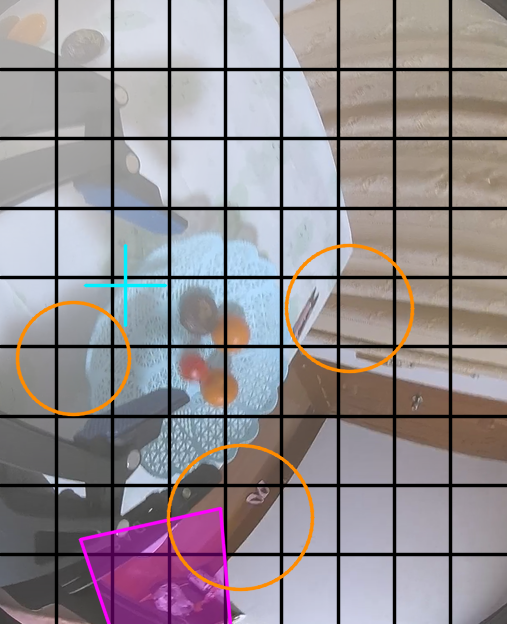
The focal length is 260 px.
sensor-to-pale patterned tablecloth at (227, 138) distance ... 23.9 cm
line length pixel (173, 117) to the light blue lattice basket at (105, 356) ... 22.0 cm
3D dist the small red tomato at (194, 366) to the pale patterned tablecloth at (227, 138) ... 24.4 cm
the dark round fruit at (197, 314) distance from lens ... 22.0 cm
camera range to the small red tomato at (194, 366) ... 22.8 cm
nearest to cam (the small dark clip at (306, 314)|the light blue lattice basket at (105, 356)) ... the light blue lattice basket
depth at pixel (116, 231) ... 17.6 cm
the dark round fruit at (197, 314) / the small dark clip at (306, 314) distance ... 23.9 cm
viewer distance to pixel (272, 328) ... 28.4 cm
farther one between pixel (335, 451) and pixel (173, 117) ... pixel (335, 451)
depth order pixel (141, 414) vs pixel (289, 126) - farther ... pixel (289, 126)
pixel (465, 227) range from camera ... 50.7 cm
